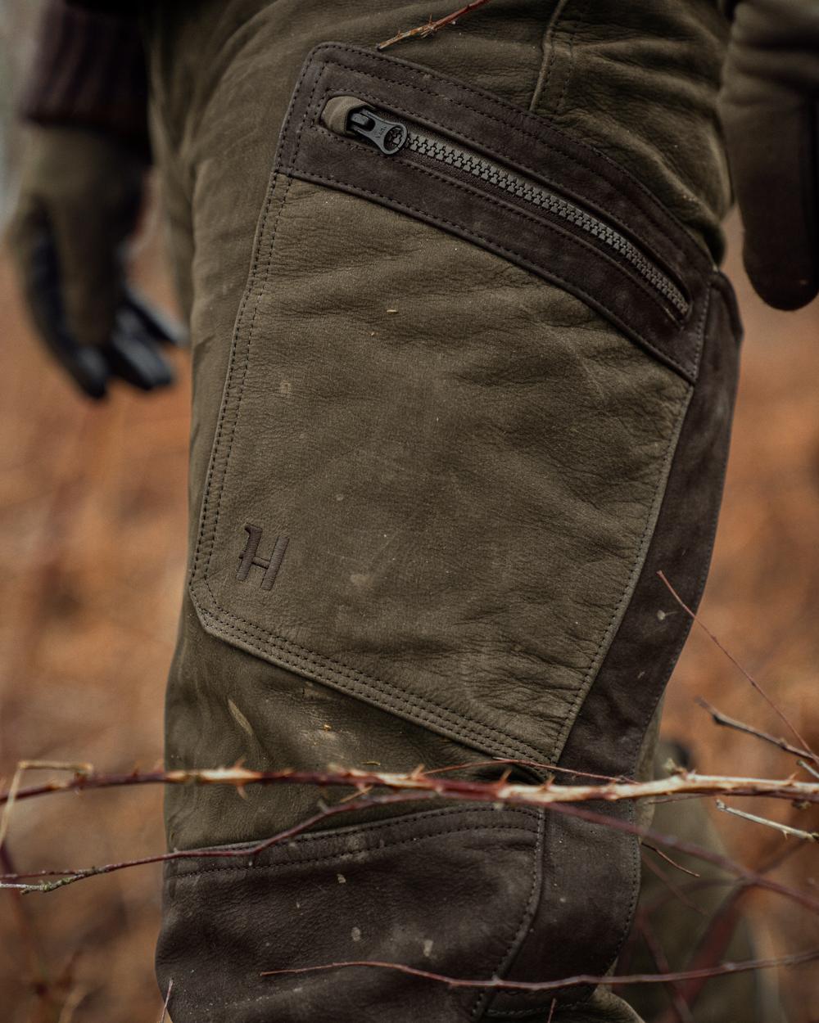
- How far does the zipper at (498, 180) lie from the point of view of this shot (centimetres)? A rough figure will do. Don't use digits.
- Fifty centimetres.
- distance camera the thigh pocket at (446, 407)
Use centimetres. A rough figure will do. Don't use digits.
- Fifty centimetres.
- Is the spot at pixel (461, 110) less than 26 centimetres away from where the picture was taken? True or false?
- False.
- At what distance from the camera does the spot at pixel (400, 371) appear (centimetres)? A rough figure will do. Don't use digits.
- Fifty centimetres.
